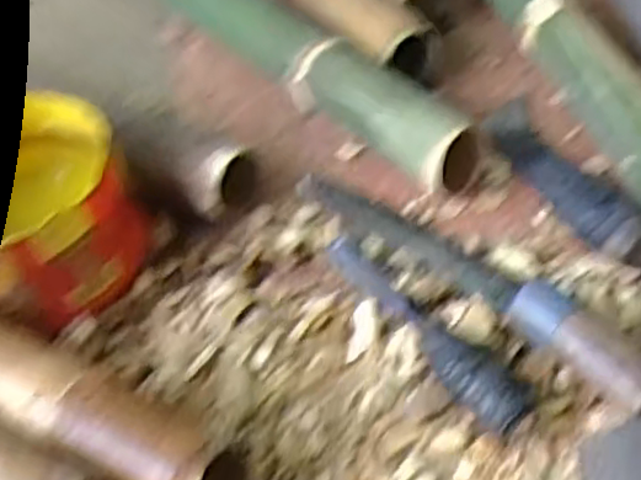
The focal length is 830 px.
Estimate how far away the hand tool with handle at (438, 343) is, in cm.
53.9
